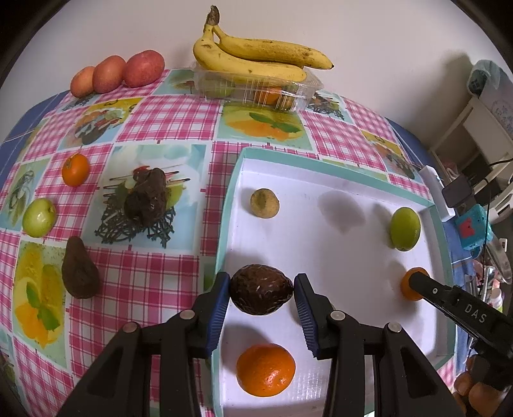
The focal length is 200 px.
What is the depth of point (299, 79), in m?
0.22
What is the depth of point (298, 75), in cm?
21.8
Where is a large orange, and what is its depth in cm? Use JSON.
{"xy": [408, 293], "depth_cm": 15.3}
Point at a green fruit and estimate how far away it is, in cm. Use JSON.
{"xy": [405, 223], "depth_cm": 16.8}
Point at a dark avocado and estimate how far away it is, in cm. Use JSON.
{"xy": [259, 288], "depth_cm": 10.2}
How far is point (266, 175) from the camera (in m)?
0.19
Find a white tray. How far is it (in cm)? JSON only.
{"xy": [328, 230], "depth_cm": 17.7}
